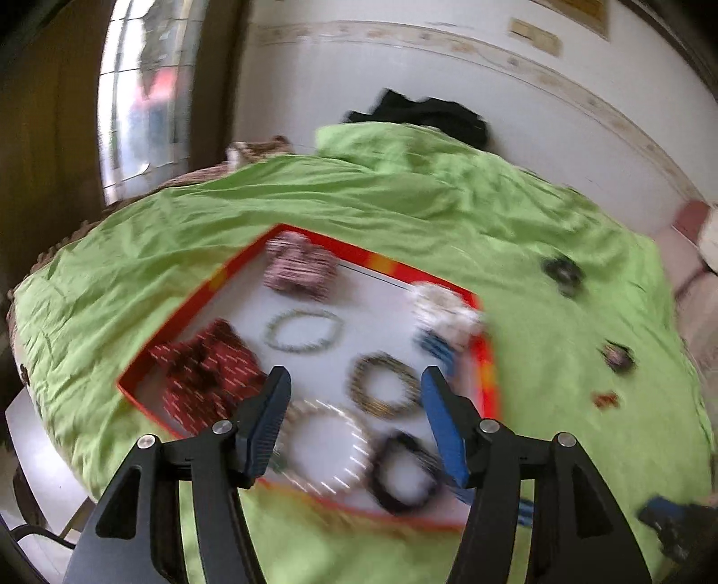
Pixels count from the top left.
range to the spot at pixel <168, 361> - 5.9 in
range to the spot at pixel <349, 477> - 5.8 in
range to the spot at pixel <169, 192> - 14.9 in
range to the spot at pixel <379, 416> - 7.4 in
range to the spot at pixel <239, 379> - 6.3 in
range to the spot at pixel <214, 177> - 21.1 in
